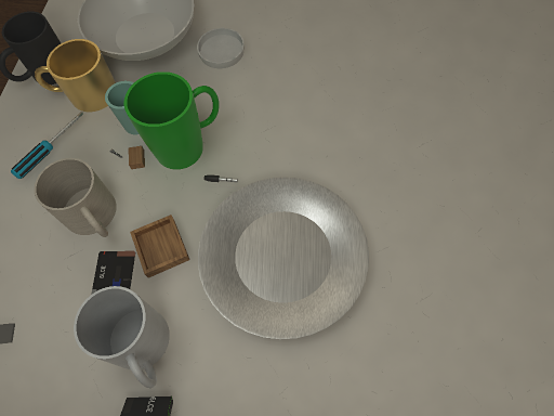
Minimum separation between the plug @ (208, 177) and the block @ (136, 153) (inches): 3.9
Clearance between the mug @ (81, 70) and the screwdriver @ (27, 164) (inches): 0.3
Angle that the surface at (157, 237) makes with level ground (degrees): 0
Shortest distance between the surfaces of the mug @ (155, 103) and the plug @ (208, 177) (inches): 1.3
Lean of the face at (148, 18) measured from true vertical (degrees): 89
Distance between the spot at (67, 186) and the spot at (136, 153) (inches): 4.5
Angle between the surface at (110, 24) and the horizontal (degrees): 36
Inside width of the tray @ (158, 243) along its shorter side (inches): 2.1
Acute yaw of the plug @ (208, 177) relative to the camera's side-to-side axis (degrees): 6
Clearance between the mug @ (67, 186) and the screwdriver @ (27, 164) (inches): 3.3
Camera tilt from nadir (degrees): 26
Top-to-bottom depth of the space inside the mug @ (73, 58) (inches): 3.1
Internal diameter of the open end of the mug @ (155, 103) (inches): 3.4
